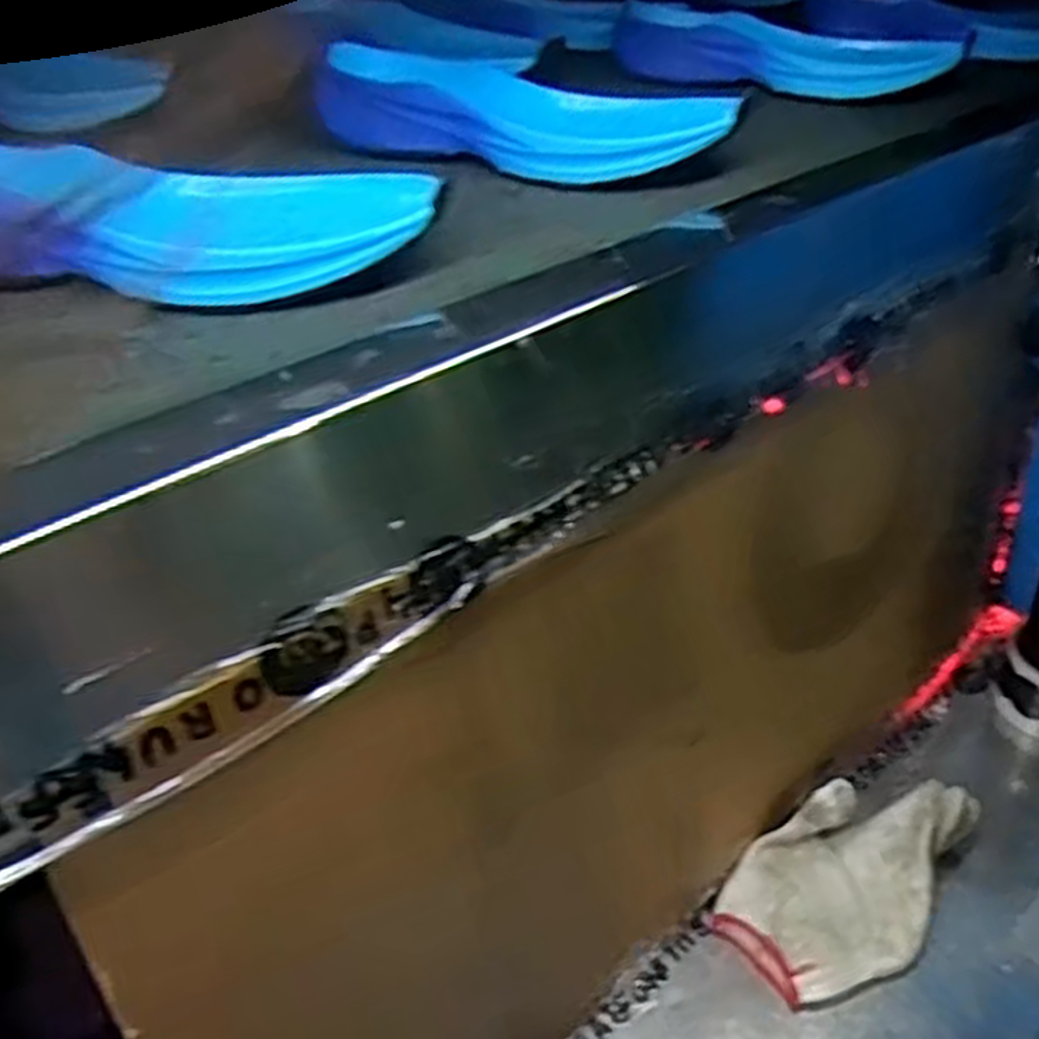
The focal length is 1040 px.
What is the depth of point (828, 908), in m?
0.618
